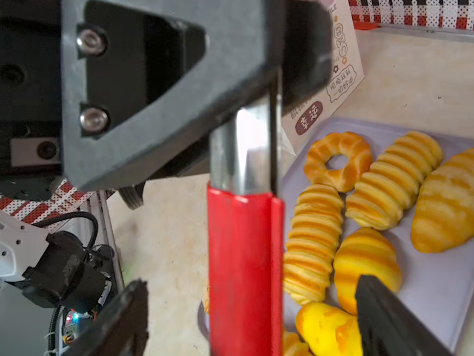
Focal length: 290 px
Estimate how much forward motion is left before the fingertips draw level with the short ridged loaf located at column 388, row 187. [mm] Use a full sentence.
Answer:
Along the gripper's pointing direction, the short ridged loaf located at column 388, row 187 lies ahead of the fingertips by 228 millimetres.
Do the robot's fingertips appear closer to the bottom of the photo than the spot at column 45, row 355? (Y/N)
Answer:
N.
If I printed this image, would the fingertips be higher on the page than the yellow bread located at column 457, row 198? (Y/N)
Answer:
N.
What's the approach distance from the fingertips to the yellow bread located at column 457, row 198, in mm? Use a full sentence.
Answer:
Looking down the gripper's axis, the fingertips are behind the yellow bread located at column 457, row 198 by 183 millimetres.
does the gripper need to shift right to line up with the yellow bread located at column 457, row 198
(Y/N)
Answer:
Y
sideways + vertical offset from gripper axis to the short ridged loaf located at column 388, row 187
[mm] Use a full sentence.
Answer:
To line the gripper up with the short ridged loaf located at column 388, row 187 in its own frame, it should move 171 millimetres right and 124 millimetres down.
